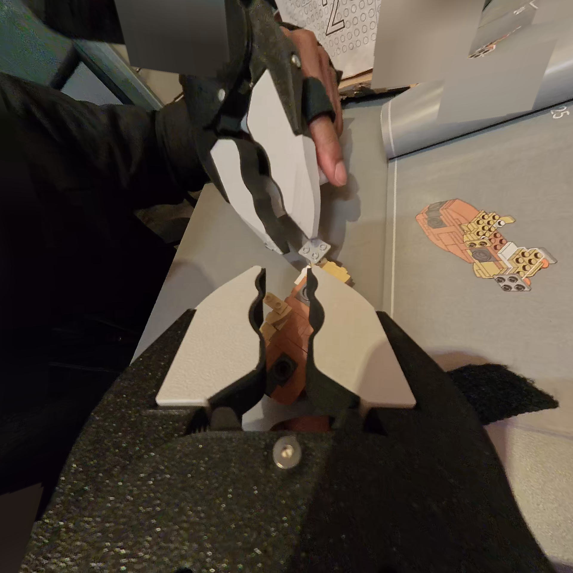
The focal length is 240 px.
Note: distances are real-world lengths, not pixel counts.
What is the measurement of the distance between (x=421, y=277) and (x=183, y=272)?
0.261 metres

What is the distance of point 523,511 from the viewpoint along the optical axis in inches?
3.54

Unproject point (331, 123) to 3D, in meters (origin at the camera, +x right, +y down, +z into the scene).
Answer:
(0.027, -0.100, 0.147)

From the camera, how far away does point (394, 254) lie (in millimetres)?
161

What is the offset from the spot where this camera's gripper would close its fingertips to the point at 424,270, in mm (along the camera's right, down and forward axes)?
(84, 0, 2)

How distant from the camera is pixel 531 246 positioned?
0.407ft

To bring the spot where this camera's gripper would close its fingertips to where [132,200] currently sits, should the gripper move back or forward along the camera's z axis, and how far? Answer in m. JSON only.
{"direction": "forward", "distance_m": 0.214}

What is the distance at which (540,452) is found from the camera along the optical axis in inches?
3.70

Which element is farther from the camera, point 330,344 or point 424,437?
point 330,344

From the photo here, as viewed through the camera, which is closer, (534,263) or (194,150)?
(534,263)

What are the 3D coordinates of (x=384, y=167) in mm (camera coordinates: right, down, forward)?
(84, -102, 206)

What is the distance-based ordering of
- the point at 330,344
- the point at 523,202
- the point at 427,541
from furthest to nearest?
the point at 523,202
the point at 330,344
the point at 427,541

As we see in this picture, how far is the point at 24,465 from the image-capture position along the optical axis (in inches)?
8.48

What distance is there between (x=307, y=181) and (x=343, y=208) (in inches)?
3.24

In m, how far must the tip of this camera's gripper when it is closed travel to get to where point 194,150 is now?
0.291

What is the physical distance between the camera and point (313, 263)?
0.518ft

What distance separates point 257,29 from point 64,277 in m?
0.273

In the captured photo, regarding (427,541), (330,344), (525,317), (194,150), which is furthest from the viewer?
(194,150)

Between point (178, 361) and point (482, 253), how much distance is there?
16.0cm

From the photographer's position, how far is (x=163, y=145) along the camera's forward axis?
1.135 ft

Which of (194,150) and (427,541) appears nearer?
(427,541)

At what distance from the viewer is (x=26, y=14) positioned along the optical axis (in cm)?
160.8

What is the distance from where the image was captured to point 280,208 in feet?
0.630

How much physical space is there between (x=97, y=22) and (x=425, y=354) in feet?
0.667

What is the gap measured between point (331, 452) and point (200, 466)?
26 millimetres

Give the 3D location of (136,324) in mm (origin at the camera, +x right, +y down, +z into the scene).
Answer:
(-183, 46, 293)

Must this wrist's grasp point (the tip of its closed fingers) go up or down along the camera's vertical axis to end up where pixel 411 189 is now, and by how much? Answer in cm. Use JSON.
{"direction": "up", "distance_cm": 6.2}
